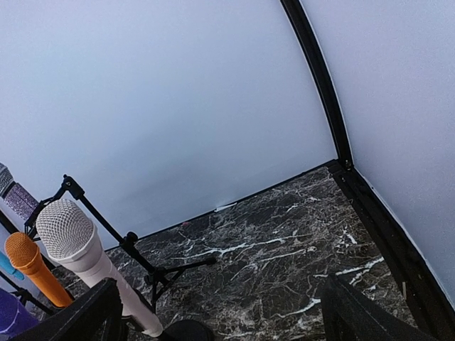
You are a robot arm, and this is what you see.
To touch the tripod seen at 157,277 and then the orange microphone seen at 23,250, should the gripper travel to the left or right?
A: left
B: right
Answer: A
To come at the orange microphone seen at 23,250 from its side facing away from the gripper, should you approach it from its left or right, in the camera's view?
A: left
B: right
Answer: A
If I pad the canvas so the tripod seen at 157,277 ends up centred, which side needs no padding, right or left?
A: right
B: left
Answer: A
